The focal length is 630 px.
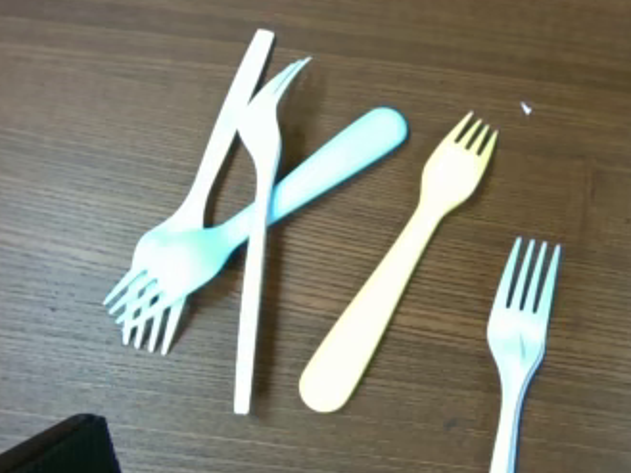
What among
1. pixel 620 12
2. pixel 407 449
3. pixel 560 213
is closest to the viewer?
pixel 407 449

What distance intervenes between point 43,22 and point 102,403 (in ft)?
0.639

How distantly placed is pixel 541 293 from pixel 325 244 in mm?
102

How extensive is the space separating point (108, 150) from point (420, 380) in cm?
18.1

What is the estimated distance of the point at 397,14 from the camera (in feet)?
1.076

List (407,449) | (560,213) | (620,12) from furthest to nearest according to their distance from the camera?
(620,12)
(560,213)
(407,449)

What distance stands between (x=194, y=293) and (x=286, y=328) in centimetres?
4.4

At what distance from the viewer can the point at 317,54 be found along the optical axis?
12.71 inches

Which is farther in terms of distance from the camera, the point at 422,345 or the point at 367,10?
the point at 367,10

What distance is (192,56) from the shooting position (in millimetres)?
326

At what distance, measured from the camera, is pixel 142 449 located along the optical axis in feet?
0.879

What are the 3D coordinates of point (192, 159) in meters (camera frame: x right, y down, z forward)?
(-0.057, -0.037, 0.308)

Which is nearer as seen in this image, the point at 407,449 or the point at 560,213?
the point at 407,449

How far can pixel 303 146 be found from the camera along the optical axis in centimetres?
30.7

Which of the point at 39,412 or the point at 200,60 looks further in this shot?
the point at 200,60

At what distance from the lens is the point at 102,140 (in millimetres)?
314

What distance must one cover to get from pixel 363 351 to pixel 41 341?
137mm

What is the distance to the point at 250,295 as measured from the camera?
27.7 centimetres

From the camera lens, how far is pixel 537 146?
29.9 cm

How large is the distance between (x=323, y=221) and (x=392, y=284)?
0.044m

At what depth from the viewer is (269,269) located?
11.35 inches

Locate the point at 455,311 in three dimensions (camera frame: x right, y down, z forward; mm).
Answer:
(64, 34, 277)

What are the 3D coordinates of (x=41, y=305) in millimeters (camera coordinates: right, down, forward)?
(-116, 30, 290)
